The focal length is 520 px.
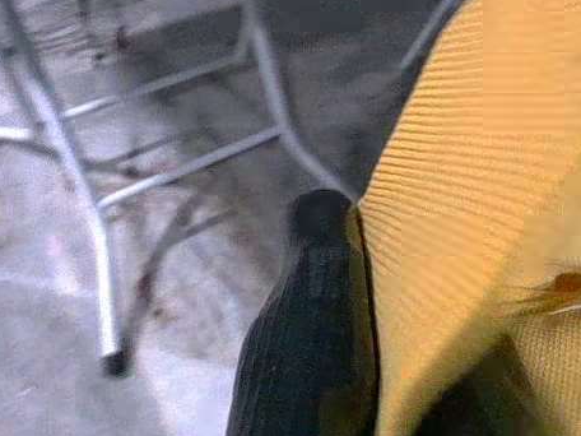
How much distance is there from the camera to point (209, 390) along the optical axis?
0.72m

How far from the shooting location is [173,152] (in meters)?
0.95

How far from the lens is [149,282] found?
2.675 ft

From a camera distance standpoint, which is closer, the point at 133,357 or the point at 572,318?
the point at 572,318

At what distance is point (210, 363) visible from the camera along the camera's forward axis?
0.74 m

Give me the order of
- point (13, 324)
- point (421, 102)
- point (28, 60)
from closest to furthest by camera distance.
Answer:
point (421, 102) → point (28, 60) → point (13, 324)

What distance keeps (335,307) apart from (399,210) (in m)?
0.02

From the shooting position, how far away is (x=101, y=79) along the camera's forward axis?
1069 millimetres

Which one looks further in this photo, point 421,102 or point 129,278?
point 129,278

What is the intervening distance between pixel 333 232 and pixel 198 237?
0.80 metres

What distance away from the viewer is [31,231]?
2.823ft

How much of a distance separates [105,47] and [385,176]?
46.93 inches

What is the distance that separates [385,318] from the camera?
0.211ft

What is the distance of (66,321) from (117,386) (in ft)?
0.43

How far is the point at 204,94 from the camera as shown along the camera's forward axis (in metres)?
1.04

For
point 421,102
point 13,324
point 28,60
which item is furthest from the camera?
point 13,324

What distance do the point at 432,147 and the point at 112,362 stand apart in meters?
0.73

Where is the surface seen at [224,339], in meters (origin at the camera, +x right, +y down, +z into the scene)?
(-0.094, 0.177, 0.765)

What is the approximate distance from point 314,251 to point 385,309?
0.01 meters

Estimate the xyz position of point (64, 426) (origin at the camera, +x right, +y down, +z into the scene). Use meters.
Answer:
(-0.291, 0.268, 0.694)

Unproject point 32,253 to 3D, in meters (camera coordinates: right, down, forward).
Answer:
(-0.407, 0.054, 0.841)

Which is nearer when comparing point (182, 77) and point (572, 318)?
point (572, 318)

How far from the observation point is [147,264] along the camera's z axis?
83.2cm
